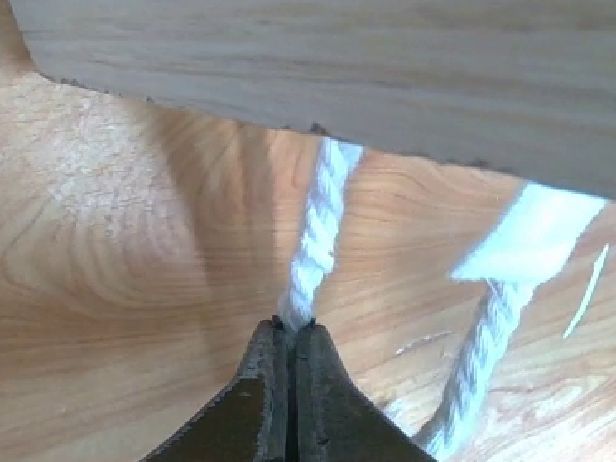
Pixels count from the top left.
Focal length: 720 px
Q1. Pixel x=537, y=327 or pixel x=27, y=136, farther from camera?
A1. pixel x=537, y=327

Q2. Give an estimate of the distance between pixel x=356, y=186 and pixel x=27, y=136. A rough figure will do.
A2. 7 centimeters

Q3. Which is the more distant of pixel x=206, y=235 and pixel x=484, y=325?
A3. pixel x=206, y=235

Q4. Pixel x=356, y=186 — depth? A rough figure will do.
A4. 17 centimeters

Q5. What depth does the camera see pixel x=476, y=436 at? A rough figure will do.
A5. 22 centimeters

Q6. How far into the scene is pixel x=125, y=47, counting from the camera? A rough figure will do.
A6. 9 centimeters

